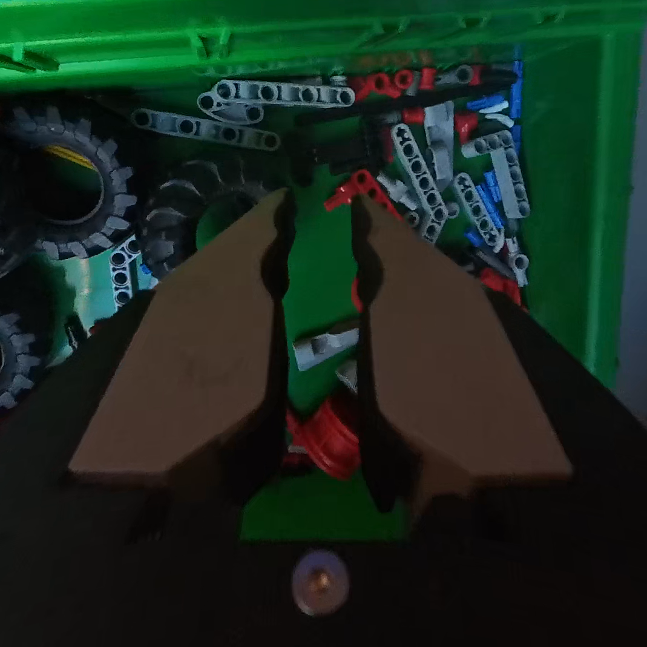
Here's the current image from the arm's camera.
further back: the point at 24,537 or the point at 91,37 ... the point at 91,37
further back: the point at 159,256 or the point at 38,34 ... the point at 159,256
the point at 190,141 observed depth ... 18 centimetres
